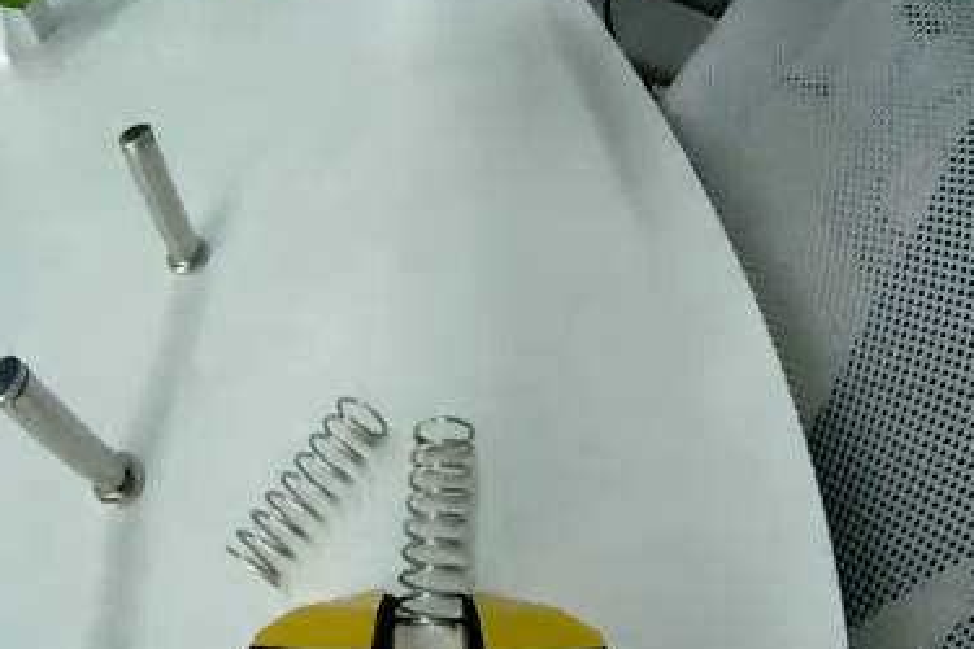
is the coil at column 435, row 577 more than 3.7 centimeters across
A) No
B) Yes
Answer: A) No
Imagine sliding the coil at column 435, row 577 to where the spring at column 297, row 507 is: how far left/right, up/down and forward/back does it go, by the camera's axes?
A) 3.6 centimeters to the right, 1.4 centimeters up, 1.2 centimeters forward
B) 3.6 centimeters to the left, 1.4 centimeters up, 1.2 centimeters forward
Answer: B) 3.6 centimeters to the left, 1.4 centimeters up, 1.2 centimeters forward
